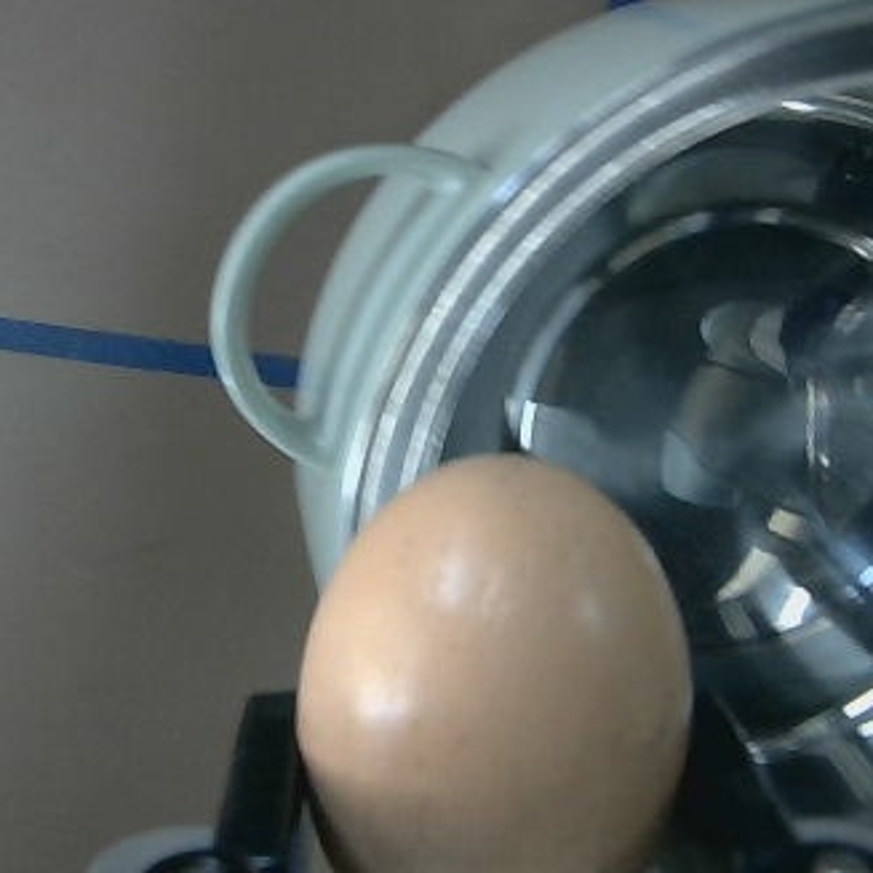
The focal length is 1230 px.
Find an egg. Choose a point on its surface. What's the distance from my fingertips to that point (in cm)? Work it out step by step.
Where the fingertips would meet: at (479, 765), depth ≈ 16.0 cm
Egg: at (497, 663), depth ≈ 13.5 cm
Ahead = object depth - fingertip depth = 13.5 - 16.0 = -2.5 cm
Right of the fingertips ≈ 0.0 cm
Down from the fingertips ≈ -2.0 cm
Distance = √(ahead² + right² + down²) = √((-2.5)² + 0.0² + (-2.0)²) = 3.2 cm
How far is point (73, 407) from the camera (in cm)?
37.7
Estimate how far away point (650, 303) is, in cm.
34.7
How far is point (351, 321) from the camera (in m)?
0.265
